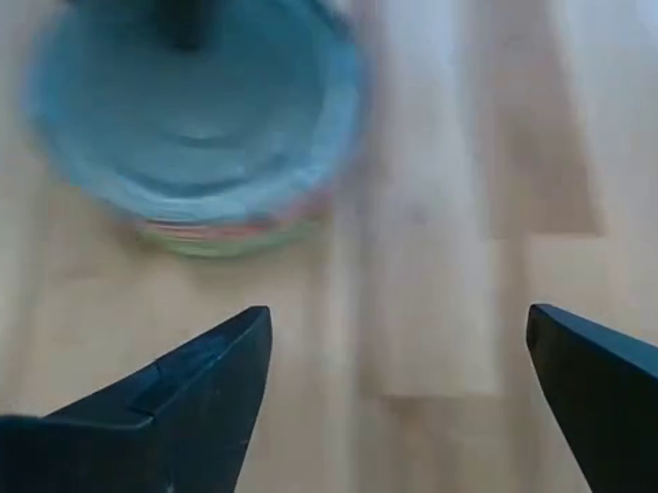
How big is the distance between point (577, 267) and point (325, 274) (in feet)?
0.272

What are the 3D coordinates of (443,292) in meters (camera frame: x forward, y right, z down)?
(0.136, 0.036, 0.014)

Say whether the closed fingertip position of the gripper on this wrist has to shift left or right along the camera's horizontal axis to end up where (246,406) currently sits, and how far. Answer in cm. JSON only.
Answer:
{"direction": "left", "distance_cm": 3.6}

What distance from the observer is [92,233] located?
0.139 metres

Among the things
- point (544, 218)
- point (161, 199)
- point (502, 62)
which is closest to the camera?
point (161, 199)

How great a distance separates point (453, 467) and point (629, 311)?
0.251 ft

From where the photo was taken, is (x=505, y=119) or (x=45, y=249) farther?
(x=505, y=119)

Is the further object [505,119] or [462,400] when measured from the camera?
[505,119]

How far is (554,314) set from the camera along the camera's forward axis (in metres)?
0.095

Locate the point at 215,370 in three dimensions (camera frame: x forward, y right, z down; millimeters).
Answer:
(77, -19, 21)

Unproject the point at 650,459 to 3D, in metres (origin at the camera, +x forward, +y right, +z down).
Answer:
(0.064, 0.049, 0.033)

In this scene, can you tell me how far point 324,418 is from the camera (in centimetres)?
12.4

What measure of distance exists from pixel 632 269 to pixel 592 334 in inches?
3.04

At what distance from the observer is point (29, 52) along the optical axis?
0.527 feet

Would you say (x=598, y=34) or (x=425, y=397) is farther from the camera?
(x=598, y=34)

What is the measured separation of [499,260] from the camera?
0.461 feet

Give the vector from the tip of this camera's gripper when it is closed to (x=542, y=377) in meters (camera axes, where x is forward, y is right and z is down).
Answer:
(-0.012, 0.028, 0.011)

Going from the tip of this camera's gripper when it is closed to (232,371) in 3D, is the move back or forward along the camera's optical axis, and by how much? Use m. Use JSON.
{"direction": "back", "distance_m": 0.025}

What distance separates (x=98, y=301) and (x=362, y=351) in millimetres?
77

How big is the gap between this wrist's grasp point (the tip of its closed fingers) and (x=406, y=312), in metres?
0.027

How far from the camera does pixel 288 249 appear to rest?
0.140m

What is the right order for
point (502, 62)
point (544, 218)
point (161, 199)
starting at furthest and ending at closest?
1. point (502, 62)
2. point (544, 218)
3. point (161, 199)

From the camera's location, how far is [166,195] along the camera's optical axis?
122 mm

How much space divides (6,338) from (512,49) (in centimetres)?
19.6

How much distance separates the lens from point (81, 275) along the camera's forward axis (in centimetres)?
13.5

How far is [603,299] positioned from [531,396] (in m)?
0.041

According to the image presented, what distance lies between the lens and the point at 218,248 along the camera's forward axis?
0.136 meters
